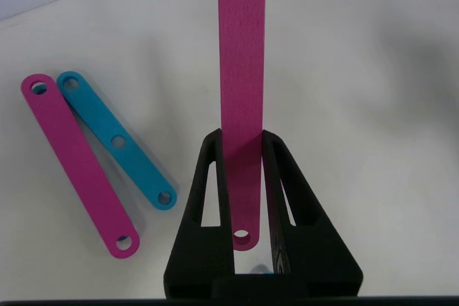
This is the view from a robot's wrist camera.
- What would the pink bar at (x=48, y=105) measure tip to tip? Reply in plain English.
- Looks like 5.2 in.
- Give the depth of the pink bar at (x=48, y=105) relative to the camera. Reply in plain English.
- That's 6.9 in.
